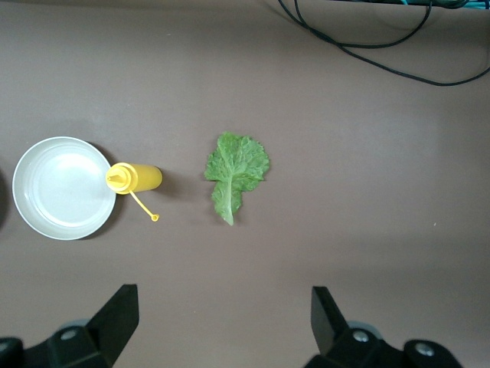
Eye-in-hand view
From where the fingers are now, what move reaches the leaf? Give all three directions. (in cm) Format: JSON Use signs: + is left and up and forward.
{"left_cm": 0.0, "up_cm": 5.5, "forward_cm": 41.3}
